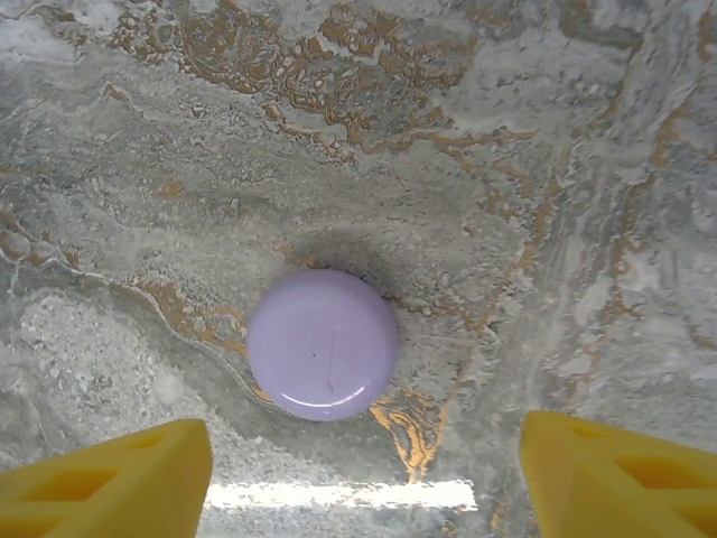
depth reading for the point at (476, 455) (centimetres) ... 15.2
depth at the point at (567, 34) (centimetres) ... 13.2
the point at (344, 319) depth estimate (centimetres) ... 13.5
